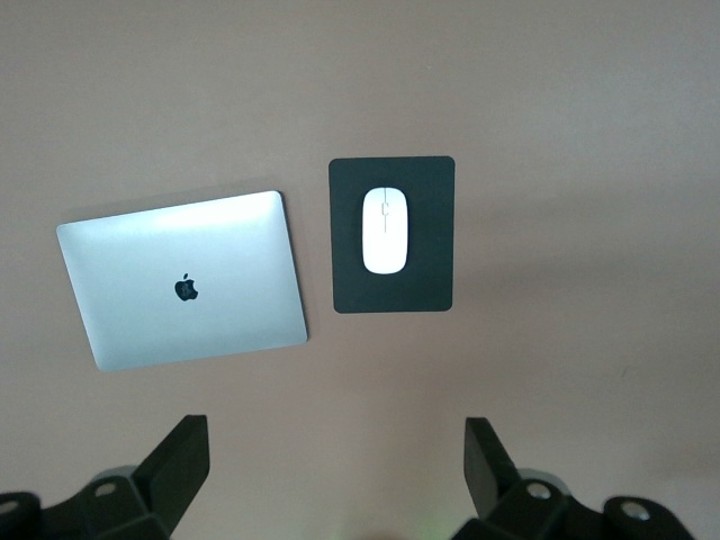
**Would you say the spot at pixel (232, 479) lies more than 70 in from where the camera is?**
No.

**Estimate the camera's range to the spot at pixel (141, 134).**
22.0 in.

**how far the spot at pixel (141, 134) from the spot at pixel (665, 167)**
27.1 in.

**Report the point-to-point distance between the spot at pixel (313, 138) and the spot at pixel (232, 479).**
20.4 in.

